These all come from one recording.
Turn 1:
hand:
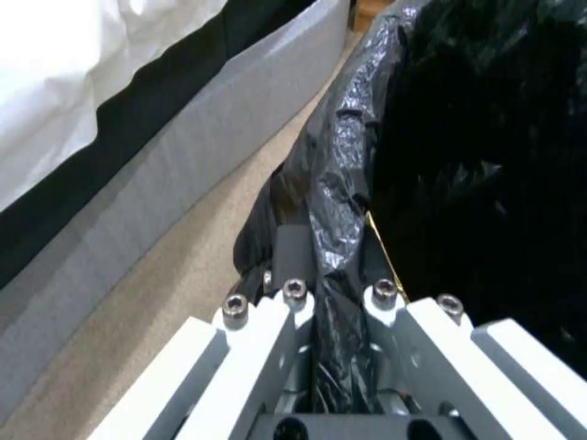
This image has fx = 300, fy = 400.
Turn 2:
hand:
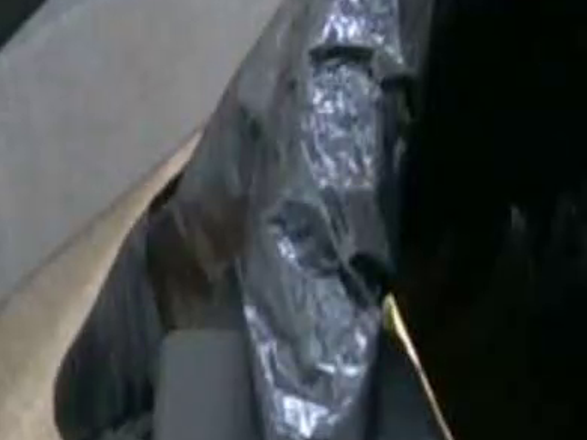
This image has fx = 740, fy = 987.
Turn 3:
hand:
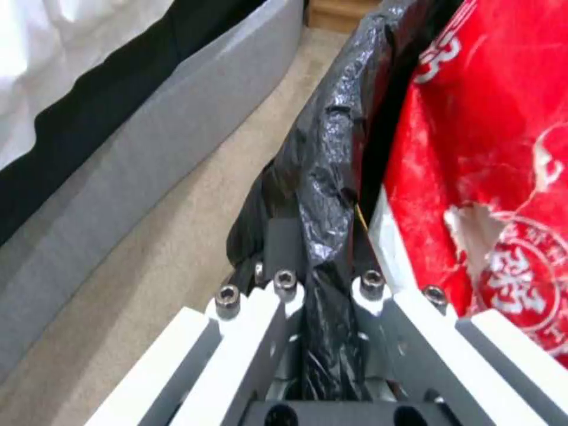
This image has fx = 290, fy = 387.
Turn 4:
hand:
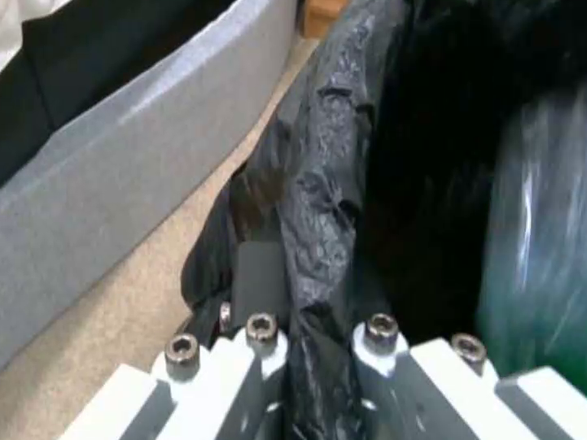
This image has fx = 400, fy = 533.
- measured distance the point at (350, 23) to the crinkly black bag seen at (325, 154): 45 mm
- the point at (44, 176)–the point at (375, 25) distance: 447 mm
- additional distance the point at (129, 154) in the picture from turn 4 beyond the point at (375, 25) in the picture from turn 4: 403 mm
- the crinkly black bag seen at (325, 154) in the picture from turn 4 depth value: 116 mm
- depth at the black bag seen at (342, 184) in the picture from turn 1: 113 mm
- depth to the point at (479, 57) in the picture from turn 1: 178 mm
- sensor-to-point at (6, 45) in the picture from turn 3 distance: 278 mm
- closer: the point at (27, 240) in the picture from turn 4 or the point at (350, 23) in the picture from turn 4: the point at (350, 23) in the picture from turn 4
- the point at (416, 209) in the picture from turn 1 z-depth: 243 mm
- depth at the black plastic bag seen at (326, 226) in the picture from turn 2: 116 mm
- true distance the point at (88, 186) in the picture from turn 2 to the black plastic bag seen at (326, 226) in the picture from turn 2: 593 mm
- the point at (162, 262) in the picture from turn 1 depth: 576 mm
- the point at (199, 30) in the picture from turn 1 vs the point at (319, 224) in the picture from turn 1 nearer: the point at (319, 224) in the picture from turn 1
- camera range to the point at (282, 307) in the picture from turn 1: 89 mm
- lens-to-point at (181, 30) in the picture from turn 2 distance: 720 mm
